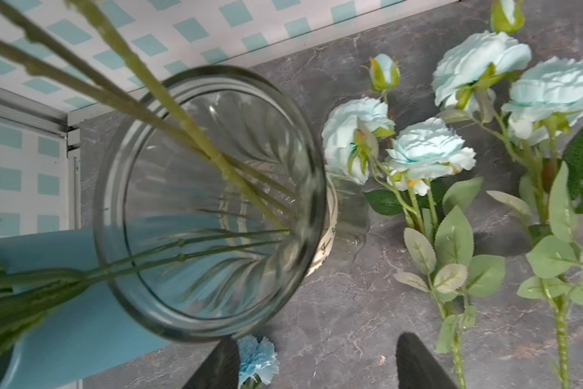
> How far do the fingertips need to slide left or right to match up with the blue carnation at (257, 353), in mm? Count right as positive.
-60
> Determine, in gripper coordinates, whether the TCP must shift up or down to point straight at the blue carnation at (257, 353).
down
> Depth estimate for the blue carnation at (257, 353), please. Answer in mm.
287
